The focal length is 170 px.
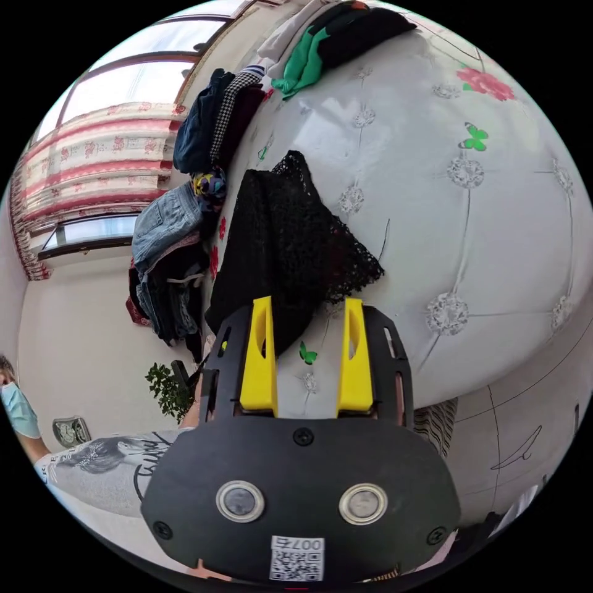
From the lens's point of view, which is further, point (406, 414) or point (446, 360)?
point (446, 360)

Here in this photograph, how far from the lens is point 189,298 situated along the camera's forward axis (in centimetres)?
82.7

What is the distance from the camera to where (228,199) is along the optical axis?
1.510ft

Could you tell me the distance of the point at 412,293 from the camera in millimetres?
121

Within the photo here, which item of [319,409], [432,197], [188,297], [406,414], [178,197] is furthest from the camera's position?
[188,297]

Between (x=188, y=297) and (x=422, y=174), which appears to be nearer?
(x=422, y=174)

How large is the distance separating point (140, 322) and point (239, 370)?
1.862m

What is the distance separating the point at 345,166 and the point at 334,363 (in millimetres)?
228

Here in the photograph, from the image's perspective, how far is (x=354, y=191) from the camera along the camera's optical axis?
0.152 meters

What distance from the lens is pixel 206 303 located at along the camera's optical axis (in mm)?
807

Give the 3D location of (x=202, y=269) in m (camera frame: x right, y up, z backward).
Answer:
(-0.403, 0.147, -0.692)

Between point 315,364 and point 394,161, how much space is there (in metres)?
0.246

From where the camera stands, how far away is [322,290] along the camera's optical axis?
6.57 inches

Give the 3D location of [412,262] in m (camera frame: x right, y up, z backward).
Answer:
(0.095, 0.032, -0.119)

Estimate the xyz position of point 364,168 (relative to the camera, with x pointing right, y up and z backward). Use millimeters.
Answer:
(71, 137, -139)

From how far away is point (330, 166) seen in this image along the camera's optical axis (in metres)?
0.170

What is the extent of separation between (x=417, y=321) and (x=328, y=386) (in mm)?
137

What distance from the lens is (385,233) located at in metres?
0.134

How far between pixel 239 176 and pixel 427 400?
0.586m

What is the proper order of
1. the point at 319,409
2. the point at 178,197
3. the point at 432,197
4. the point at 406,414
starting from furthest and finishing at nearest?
1. the point at 178,197
2. the point at 319,409
3. the point at 432,197
4. the point at 406,414

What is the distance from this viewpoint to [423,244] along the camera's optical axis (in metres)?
0.110

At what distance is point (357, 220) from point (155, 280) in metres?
0.844

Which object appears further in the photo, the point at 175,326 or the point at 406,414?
the point at 175,326
